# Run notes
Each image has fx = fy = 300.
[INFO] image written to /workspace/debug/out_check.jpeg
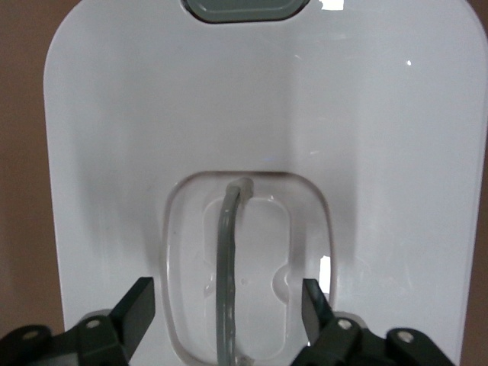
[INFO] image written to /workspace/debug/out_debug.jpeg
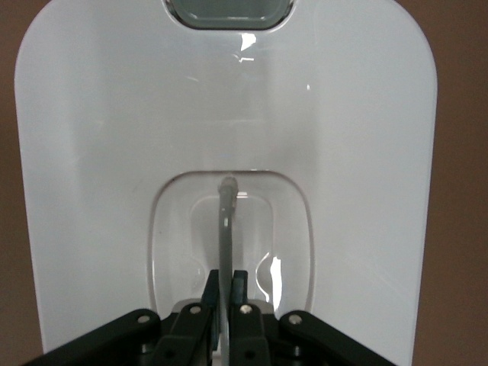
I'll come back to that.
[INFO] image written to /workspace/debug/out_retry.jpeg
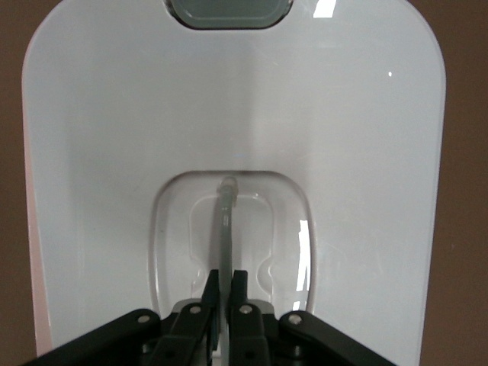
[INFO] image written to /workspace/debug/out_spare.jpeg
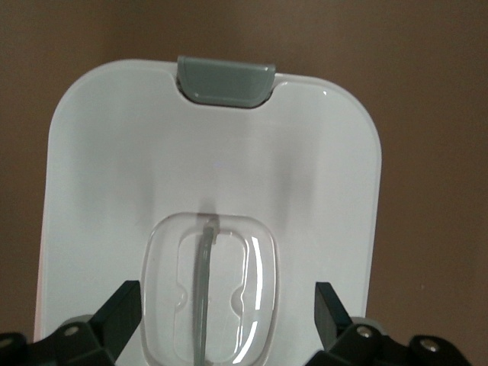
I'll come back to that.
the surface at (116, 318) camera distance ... 4.9 inches
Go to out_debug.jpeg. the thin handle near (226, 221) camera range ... 6.2 inches
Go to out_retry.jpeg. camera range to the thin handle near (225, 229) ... 6.6 inches
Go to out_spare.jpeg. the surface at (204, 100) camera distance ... 8.0 inches
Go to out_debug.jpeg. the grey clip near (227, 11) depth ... 6.0 inches
